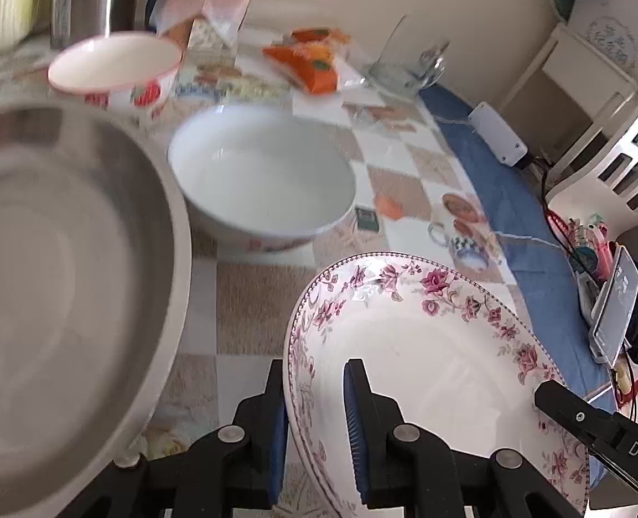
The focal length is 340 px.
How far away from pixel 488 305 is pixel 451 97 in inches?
19.62

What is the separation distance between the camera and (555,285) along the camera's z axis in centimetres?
35.4

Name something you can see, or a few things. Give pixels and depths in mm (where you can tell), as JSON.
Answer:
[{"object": "strawberry bowl", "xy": [116, 68], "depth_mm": 239}, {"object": "white bowl", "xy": [260, 179], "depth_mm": 226}, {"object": "flower plate", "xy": [431, 345], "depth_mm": 185}, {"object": "big metal bowl", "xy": [11, 312]}]

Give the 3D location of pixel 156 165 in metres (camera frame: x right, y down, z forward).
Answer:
(-0.082, -0.048, 0.154)

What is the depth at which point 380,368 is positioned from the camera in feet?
0.539

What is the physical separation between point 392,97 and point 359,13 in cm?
18.7

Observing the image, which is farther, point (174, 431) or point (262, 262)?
point (262, 262)

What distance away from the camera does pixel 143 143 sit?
15.8 centimetres

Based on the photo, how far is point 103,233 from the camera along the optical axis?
0.507 feet

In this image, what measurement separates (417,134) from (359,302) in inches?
12.48

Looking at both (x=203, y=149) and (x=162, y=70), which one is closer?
(x=203, y=149)

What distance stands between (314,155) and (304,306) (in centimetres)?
13.3

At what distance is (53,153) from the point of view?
150 millimetres

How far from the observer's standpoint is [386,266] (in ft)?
0.605

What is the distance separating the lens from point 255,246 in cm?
17.5

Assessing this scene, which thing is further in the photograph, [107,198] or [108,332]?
[107,198]

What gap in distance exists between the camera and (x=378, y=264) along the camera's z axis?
18.1 cm

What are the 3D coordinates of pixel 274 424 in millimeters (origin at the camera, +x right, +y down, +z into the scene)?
(-12, 43, 81)
